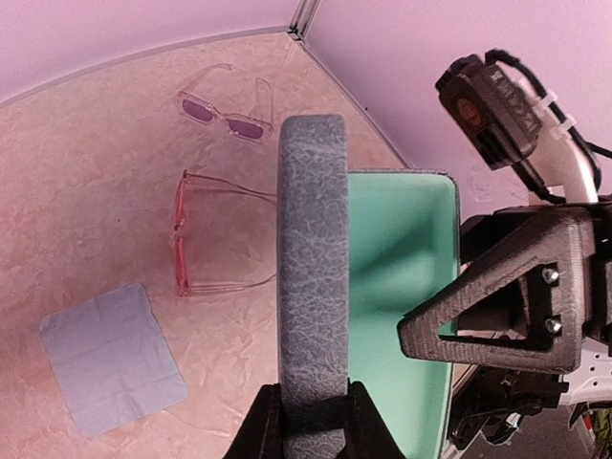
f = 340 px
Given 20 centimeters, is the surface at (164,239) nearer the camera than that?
No.
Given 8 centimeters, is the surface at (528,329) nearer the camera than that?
No.
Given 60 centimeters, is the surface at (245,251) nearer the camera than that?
Yes.
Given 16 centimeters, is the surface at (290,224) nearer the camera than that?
Yes.
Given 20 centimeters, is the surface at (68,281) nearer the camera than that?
No.
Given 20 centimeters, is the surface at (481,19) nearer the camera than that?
No.
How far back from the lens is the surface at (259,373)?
34.4 centimeters.
